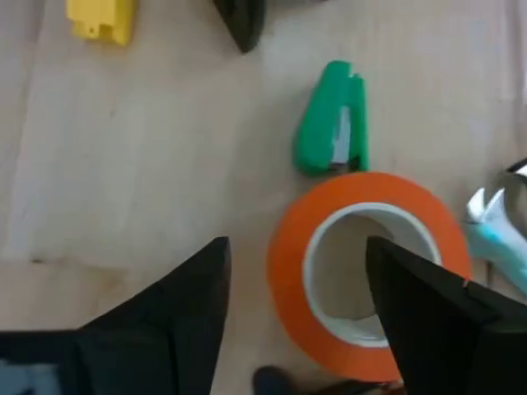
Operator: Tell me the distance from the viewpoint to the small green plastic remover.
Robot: It's about 12 centimeters away.
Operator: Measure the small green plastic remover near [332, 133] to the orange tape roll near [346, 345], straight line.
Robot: Estimated: 7 centimeters.
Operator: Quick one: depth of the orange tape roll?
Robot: I'd estimate 10 centimeters.
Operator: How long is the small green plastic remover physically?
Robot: Around 4 centimeters, longest side.
